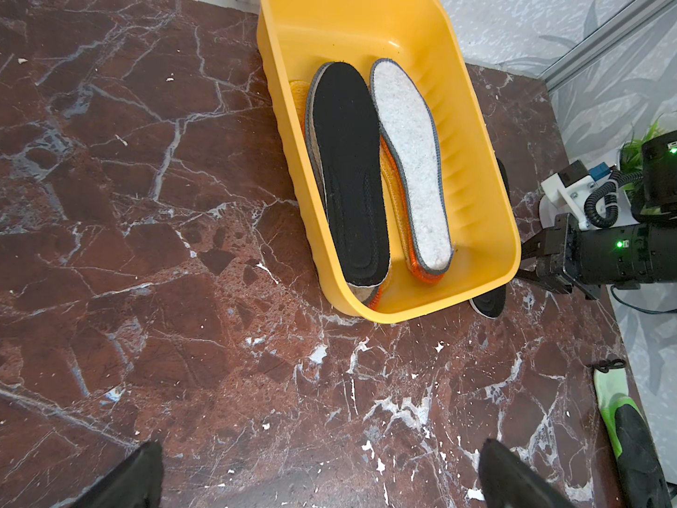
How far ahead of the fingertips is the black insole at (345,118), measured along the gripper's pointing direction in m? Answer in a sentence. To be level with the black insole at (345,118), the gripper must still advance 0.312 m.
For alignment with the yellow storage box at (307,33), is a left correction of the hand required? yes
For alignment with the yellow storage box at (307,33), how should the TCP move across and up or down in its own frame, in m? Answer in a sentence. To line the gripper up with the yellow storage box at (307,33) in its own frame, it should move 0.018 m left and 0.163 m up.
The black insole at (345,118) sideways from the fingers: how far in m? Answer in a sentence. The off-center distance of the black insole at (345,118) from the gripper centerline is 0.024 m right.
